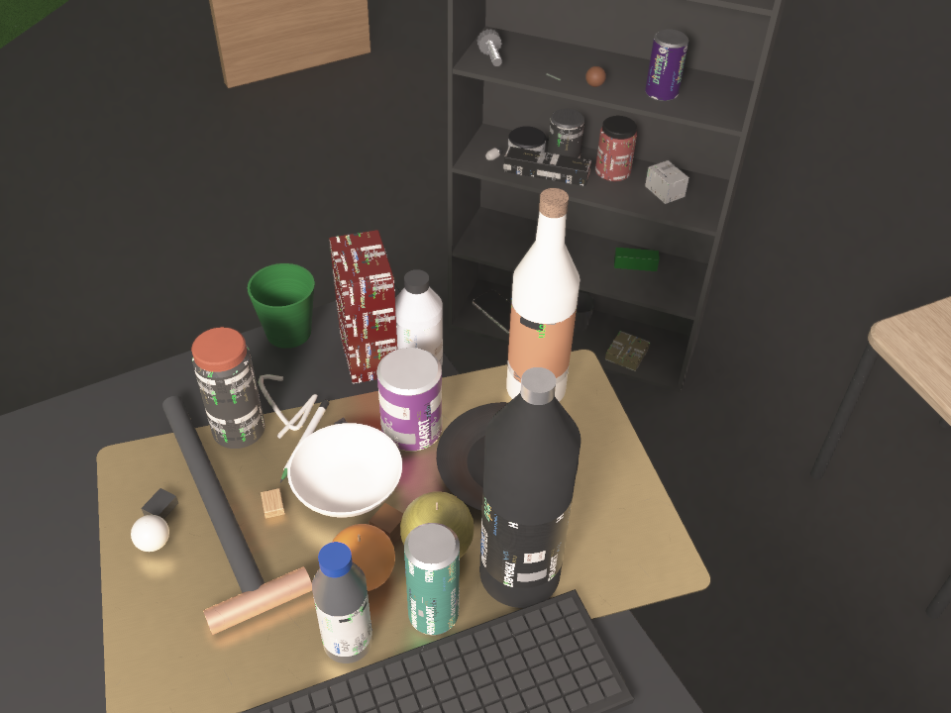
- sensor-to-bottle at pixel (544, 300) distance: 43.2 inches.
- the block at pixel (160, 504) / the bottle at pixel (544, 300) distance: 19.2 inches.
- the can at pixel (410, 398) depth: 43.6 inches.
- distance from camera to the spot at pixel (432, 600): 37.9 inches.
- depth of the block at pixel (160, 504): 43.5 inches.
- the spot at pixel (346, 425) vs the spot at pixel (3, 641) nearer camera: The spot at pixel (3, 641).
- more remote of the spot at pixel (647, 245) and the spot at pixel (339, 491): The spot at pixel (647, 245).
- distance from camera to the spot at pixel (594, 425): 47.9 inches.
